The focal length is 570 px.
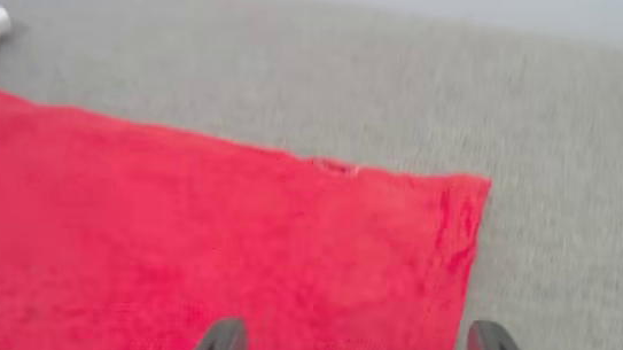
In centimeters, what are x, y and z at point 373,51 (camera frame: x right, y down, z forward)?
(3.4, -6.6, 32.2)

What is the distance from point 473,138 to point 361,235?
0.259 ft

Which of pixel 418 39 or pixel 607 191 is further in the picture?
pixel 418 39

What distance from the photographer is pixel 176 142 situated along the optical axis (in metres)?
0.272

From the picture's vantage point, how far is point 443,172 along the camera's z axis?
257 millimetres

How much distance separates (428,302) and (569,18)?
0.385m

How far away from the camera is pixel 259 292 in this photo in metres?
0.219

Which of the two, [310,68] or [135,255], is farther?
[310,68]

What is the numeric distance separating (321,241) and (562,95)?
0.498 ft

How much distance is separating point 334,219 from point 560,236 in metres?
0.095

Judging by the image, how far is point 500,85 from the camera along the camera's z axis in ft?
0.976

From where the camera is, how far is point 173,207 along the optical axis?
249 millimetres

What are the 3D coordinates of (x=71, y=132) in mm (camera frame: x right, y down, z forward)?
(-112, -19, 280)

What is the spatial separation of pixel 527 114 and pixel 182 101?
0.170 metres

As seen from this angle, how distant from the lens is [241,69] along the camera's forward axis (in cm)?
31.4

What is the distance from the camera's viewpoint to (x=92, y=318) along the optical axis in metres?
0.219

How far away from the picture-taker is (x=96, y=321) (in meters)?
0.218

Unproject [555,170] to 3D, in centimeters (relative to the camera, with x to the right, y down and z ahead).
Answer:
(11.1, -0.2, 25.4)

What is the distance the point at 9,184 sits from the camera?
26.7cm

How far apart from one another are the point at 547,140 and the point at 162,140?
18.0cm

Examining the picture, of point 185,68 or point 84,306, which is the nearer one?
point 84,306
